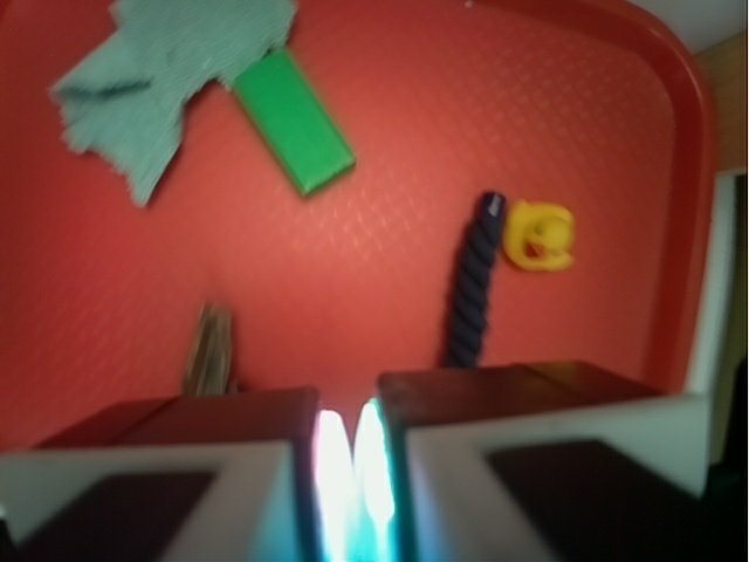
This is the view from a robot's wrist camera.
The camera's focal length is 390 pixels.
object length the green block:
6 cm
estimated 3D distance, the green block located at [276, 96] to the red tray located at [570, 102]:
15 cm
the yellow rubber duck measured width:
3 cm
the green block distance from viewpoint:
17 cm
